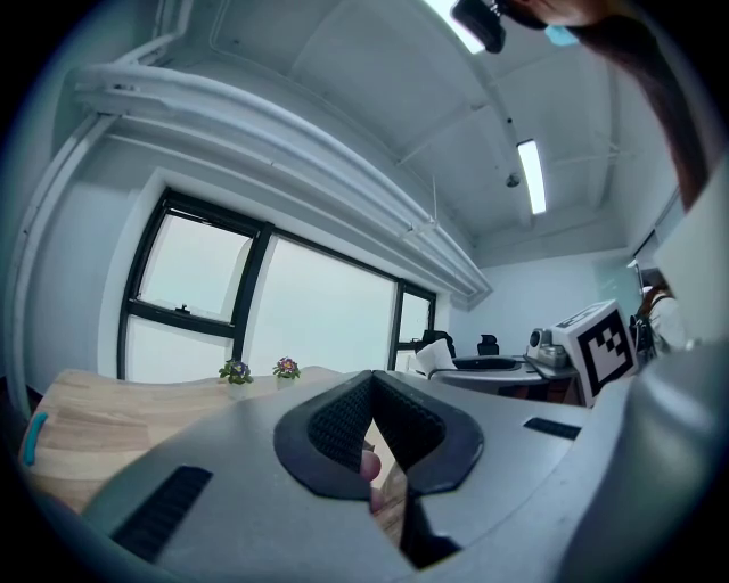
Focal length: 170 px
I need the actual distance from the surface at [409, 265] to the surface at [237, 186], not the on-screen one. (in feet) Leave out the unit.
6.0
how far is it the surface at [494, 238] to the surface at [448, 329]
(in feet) Leave out the unit.
7.5
dist the surface at [353, 241] to the surface at [328, 274] (feet)? Leave out the unit.
1.4
Range to the surface at [448, 329] (feet)? Leave out the unit.
8.4
The surface at [409, 265] or the surface at [237, 186], which one's closer?
surface at [237, 186]
Need the farther of the surface at [353, 241] and the surface at [494, 238] from the camera.
surface at [494, 238]
